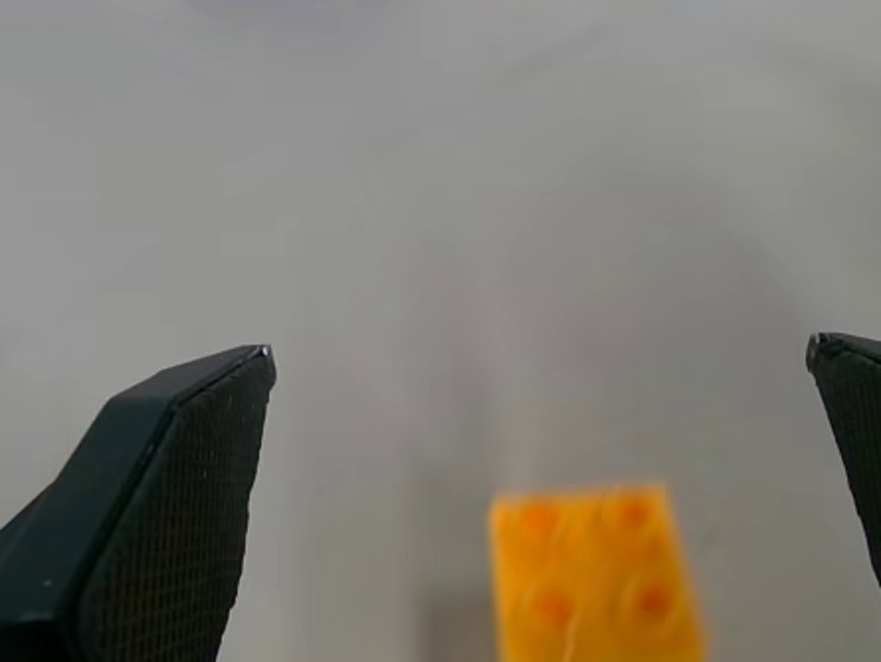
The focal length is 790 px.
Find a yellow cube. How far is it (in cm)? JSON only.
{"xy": [600, 633], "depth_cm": 12.4}
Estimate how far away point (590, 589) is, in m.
0.129
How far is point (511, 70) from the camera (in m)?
0.354
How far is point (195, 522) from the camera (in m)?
0.074
